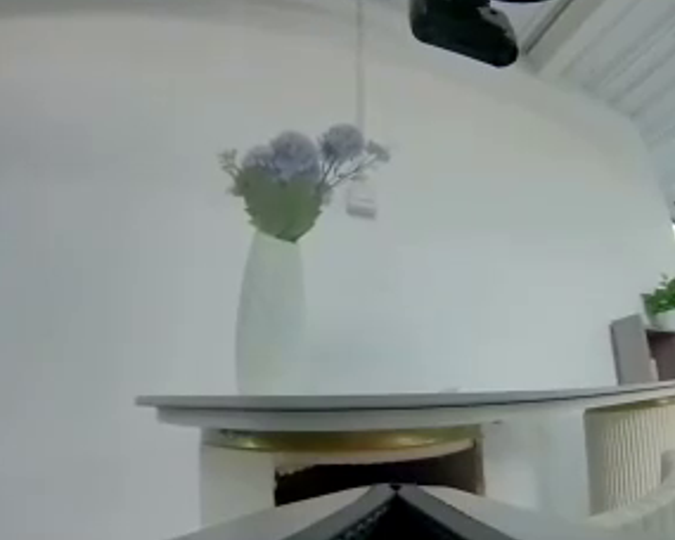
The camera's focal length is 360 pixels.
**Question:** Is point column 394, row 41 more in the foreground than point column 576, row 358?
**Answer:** no

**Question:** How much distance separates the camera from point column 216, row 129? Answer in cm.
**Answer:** approx. 99.3 centimetres

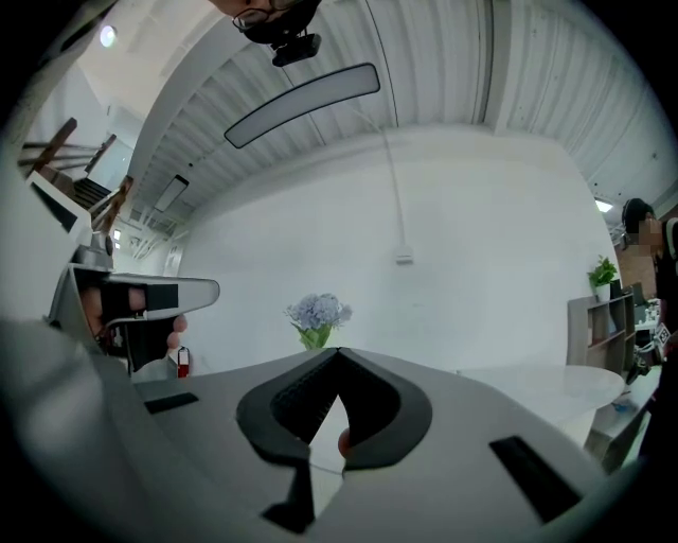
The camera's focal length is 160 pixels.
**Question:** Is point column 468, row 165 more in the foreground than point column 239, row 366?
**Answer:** yes

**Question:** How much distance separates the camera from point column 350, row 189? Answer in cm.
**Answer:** approx. 109.5 centimetres

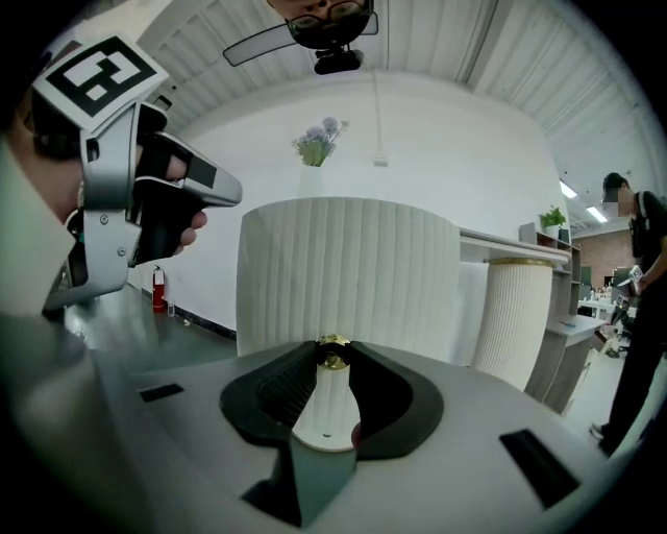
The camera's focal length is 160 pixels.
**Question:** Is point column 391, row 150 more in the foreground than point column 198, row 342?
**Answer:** yes

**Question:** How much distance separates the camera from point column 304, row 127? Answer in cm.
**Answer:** approx. 98.1 centimetres

